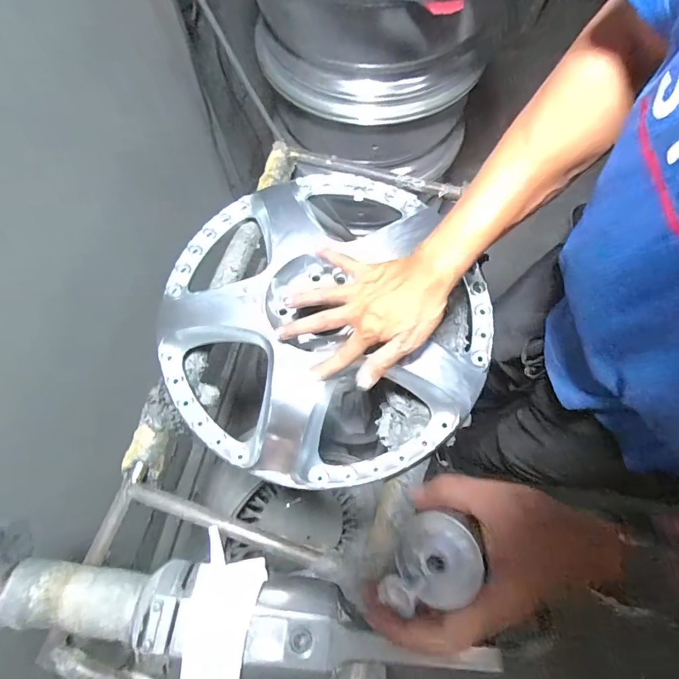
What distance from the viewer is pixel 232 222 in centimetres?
59.0

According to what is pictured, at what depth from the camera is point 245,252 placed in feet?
1.95

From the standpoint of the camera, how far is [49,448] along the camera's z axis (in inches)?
29.56

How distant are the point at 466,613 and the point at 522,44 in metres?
1.97

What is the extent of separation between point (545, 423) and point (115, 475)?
807mm

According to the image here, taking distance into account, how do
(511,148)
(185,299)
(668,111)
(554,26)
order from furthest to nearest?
1. (554,26)
2. (185,299)
3. (511,148)
4. (668,111)

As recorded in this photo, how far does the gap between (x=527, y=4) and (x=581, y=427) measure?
1.64 meters

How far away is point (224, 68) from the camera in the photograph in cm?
95.0

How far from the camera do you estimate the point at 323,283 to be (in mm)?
556

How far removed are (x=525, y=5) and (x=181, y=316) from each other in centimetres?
170.8

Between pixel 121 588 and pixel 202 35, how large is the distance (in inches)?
40.53

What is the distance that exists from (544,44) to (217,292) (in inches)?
73.40

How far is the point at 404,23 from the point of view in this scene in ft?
2.13

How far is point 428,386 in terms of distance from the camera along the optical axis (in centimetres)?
47.9

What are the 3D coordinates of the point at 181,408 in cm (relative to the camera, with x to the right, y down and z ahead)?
(-19.6, 8.5, 49.9)

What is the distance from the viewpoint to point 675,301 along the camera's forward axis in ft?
0.86

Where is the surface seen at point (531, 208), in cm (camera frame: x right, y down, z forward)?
(18.0, -12.3, 37.8)

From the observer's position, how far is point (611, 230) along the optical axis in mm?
284

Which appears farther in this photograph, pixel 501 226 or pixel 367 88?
pixel 367 88

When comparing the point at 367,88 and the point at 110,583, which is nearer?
the point at 110,583

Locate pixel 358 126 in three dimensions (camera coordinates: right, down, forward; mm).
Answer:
(37, -428, 807)

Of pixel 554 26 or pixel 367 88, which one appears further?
pixel 554 26

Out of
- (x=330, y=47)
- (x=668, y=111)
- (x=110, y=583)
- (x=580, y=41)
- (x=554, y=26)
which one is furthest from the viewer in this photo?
(x=554, y=26)
